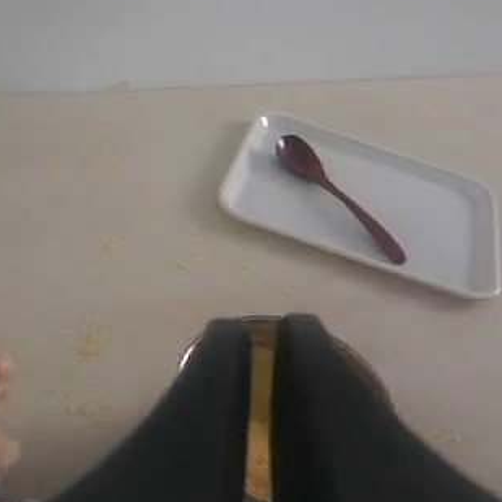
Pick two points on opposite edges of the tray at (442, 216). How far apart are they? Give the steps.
Actual size: about 26.7 cm
Edges: (236, 158), (498, 249)
Size in pixels = sqrt((498 - 236)^2 + (249 - 158)^2) = 277 px
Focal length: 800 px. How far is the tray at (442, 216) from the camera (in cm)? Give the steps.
Distance = focal length * actual size / size in pixels = 800 * 26.7 / 277 = 77.1 cm
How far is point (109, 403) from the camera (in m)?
0.53
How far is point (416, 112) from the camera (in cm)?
96.8
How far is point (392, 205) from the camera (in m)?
0.79
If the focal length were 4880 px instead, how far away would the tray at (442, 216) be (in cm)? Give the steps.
Distance = focal length * actual size / size in pixels = 4880 * 26.7 / 277 = 470.4 cm
